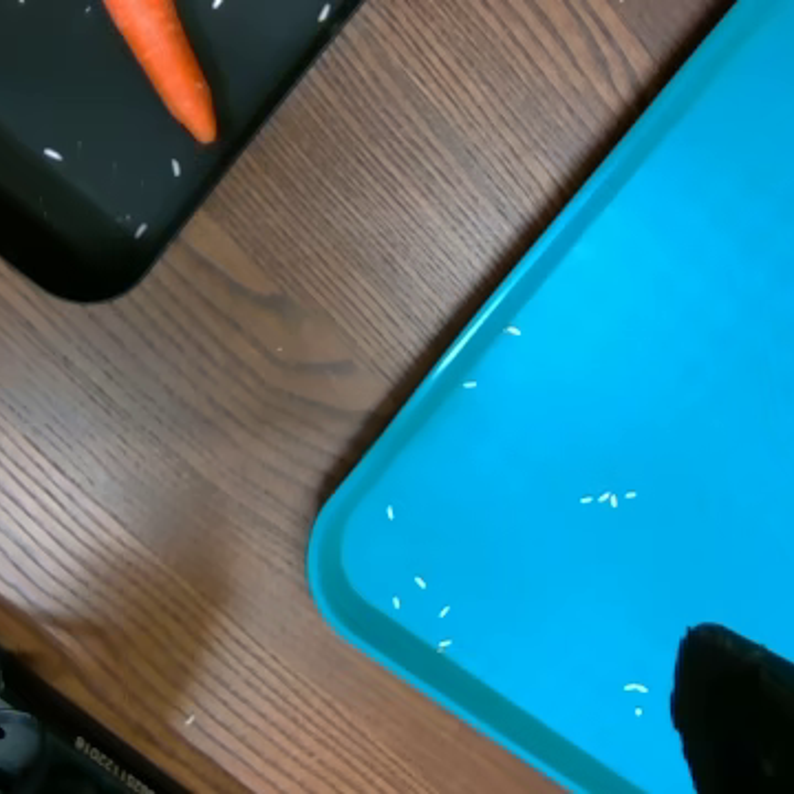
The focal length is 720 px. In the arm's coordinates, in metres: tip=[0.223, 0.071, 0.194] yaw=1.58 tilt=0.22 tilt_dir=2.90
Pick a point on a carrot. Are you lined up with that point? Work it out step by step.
Carrot: pixel (166, 36)
Where the gripper would land: (308, 361)
Offset right in the picture ≈ -0.049 m
Offset up in the picture ≈ 0.115 m
Picture right, in the arm's axes = (cos(yaw), sin(yaw)) = (cos(1.58), sin(1.58)) = (-0.009, 1.000)
Picture up, in the arm's axes = (-sin(yaw), cos(yaw)) = (-1.000, -0.009)
Move = offset right × picture right + offset up × picture up = -0.049 × (-0.009, 1.000) + 0.115 × (-1.000, -0.009) = (-0.115, -0.050) m
New position = tip + move = (0.223, 0.071) + (-0.115, -0.050) = (0.108, 0.021) m
Length of the move = √((-0.115)² + (-0.050)²) = 0.125 m
Lined up (within 0.02 m)? 0.125 ≥ 0.02, so no
